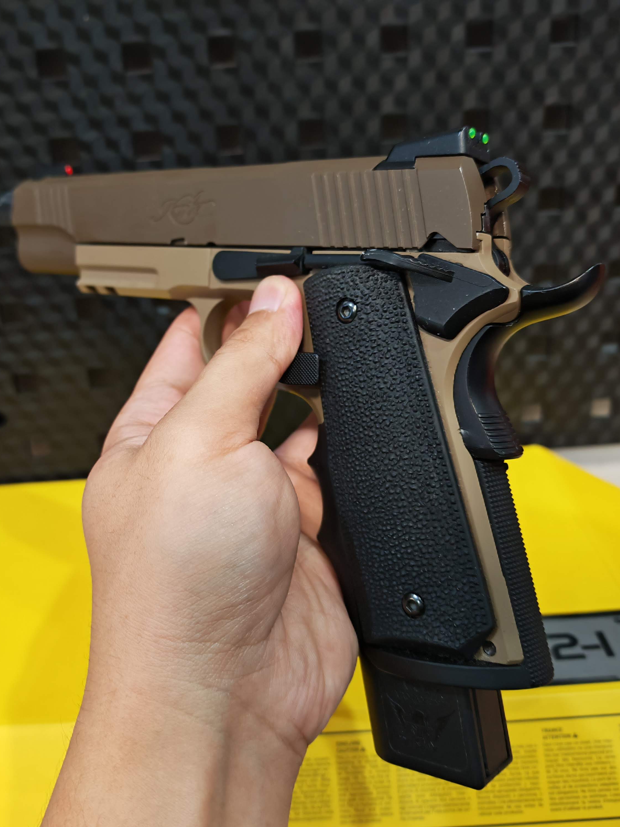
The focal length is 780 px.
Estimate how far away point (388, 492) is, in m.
0.241
